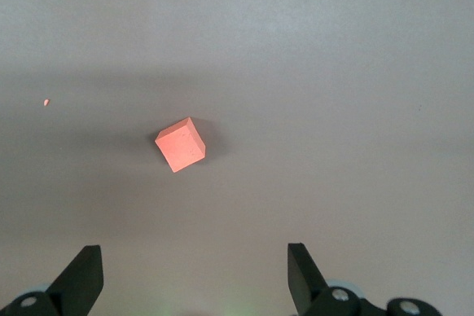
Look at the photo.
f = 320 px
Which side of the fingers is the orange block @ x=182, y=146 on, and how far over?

1.6 inches left, approximately.

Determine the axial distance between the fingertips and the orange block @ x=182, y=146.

13.8 inches forward.

